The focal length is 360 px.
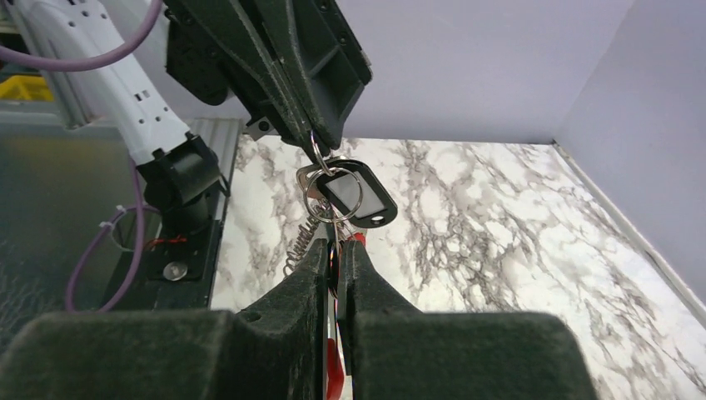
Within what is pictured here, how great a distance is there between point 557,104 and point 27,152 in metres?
1.054

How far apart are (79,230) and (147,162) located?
0.197m

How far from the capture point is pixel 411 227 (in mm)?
597

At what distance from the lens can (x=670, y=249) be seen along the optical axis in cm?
61.5

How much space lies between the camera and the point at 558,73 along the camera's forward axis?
0.764 metres

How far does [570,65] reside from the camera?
29.74 inches

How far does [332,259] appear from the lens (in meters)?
0.127

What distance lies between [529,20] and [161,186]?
0.697 metres

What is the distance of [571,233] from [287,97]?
652mm

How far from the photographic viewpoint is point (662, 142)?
2.061 ft

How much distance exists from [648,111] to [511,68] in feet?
0.842

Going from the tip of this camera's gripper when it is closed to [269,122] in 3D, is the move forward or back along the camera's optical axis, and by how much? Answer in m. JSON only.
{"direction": "forward", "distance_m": 0.056}

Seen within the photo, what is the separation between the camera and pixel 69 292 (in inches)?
17.17

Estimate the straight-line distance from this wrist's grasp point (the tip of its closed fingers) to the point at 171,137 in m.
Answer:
0.365

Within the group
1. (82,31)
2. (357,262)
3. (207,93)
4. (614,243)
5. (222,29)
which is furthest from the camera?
(614,243)

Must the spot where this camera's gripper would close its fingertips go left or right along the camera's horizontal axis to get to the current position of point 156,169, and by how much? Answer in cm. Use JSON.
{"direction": "left", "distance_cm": 22.9}

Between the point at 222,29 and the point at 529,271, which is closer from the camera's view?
the point at 222,29

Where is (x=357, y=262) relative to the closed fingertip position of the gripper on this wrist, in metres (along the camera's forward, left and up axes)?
(-0.034, -0.007, -0.001)

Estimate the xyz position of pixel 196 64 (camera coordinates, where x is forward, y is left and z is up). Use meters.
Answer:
(0.281, 0.125, 0.108)

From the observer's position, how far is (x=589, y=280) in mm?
563

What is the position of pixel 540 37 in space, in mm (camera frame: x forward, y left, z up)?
(706, -365, 325)

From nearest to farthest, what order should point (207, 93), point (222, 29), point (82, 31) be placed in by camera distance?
point (222, 29) → point (207, 93) → point (82, 31)

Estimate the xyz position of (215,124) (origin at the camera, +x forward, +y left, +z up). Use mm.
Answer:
(731, 285, 158)

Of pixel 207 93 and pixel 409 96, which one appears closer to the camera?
pixel 207 93

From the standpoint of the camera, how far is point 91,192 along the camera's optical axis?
0.565m

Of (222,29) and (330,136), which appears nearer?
(330,136)

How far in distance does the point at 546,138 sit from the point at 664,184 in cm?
29.8
